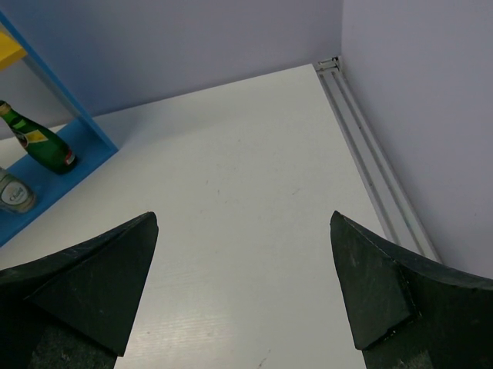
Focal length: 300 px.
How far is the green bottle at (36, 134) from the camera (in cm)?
61.0
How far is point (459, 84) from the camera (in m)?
0.358
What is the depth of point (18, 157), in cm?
76.8
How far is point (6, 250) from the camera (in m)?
0.606
